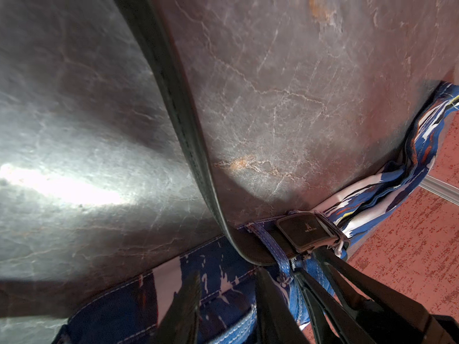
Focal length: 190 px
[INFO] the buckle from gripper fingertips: 145 millimeters
